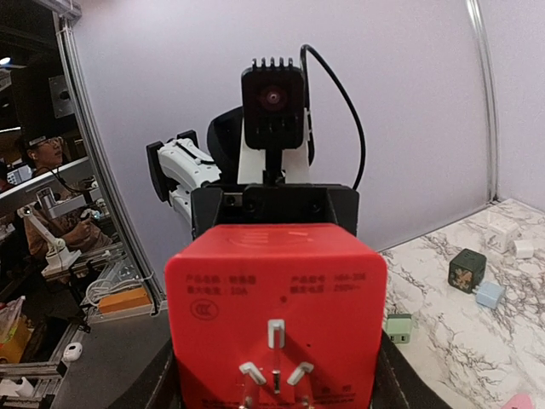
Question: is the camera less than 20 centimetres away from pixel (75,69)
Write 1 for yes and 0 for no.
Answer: 0

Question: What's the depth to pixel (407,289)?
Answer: 50.8 centimetres from the camera.

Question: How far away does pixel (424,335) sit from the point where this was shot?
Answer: The camera is 39.4 centimetres from pixel (424,335).

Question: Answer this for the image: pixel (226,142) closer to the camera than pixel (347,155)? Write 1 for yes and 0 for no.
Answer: 1

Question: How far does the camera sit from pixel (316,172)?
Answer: Depth: 65.9 centimetres.

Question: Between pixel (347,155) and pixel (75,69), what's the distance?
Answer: They're about 64.3 centimetres apart.

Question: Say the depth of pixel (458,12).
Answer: Around 59.0 centimetres.

